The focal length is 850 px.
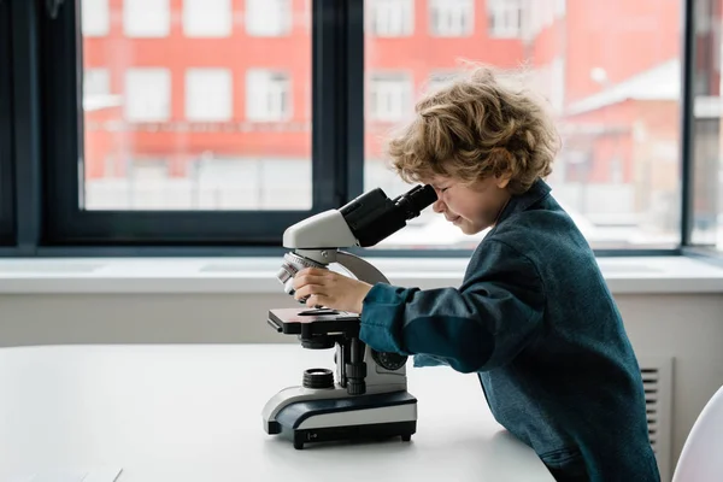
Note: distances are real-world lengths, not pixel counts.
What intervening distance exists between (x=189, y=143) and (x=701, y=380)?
1661mm

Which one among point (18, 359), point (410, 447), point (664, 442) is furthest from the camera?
point (664, 442)

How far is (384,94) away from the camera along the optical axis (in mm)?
2676

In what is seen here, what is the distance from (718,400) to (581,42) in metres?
1.77

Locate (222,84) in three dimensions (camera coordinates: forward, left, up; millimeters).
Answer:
(2689, 438, 492)

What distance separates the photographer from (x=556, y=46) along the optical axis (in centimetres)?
268

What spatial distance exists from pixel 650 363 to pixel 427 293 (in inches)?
53.1

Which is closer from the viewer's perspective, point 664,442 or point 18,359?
point 18,359

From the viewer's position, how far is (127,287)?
2.23 metres

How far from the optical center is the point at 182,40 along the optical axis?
268 centimetres

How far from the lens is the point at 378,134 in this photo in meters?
2.68

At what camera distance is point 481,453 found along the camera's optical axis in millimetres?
1099

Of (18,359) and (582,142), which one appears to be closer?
(18,359)

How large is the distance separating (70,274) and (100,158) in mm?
517

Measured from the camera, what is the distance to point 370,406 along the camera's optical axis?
1.14 meters

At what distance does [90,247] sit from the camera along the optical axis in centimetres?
267

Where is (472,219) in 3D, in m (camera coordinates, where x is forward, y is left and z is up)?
(1.32, -0.17, 0.03)

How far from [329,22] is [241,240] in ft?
2.40

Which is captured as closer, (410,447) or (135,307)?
(410,447)

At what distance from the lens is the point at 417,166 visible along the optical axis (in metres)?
1.26

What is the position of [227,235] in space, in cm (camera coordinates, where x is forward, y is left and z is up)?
(272, 43, 2)

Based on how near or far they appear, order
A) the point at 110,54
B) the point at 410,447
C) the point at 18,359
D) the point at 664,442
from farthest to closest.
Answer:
1. the point at 110,54
2. the point at 664,442
3. the point at 18,359
4. the point at 410,447

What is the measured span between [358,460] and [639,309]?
4.56ft
